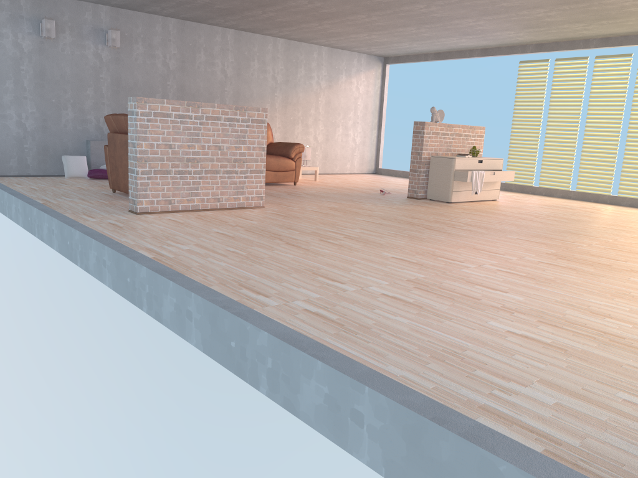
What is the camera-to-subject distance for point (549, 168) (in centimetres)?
917

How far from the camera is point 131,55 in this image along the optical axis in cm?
837

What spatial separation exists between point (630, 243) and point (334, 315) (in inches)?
146

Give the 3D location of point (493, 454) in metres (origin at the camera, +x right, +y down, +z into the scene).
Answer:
(0.40, 0.49, 1.26)

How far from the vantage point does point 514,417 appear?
5.64 ft

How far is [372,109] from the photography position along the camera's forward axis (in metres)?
11.8

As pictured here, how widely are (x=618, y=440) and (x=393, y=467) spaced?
0.68 m

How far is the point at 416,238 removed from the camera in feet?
15.3

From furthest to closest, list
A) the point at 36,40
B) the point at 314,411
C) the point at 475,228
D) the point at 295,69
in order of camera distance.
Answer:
the point at 295,69, the point at 36,40, the point at 475,228, the point at 314,411

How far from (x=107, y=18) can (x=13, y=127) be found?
207 cm

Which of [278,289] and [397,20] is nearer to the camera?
[278,289]

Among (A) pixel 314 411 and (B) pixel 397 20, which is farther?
(B) pixel 397 20

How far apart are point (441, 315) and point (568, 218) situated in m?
4.54

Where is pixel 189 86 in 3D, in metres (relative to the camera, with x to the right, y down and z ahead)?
(-2.13, -2.49, 9.05)

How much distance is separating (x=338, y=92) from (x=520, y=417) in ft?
32.8

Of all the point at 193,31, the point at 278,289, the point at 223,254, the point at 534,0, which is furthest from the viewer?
the point at 193,31

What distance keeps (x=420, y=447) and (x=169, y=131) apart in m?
4.35

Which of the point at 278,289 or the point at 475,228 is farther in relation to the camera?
the point at 475,228

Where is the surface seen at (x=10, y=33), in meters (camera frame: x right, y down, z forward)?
(-4.08, -2.73, 7.32)

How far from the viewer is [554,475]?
3.92ft

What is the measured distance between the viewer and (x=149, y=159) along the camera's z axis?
16.7ft

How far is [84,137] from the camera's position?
321 inches

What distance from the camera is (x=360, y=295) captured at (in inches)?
116
